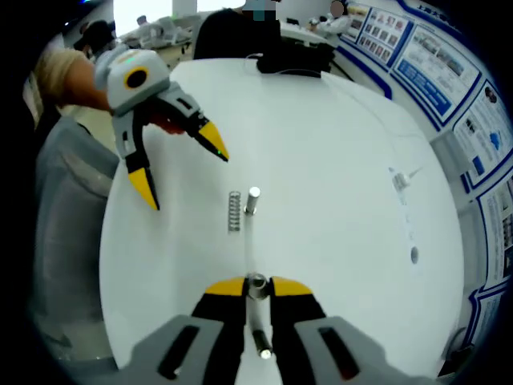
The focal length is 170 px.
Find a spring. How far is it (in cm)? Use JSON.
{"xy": [234, 198], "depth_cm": 22.9}
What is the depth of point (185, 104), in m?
0.164
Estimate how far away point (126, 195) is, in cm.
21.0
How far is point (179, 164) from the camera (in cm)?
24.5
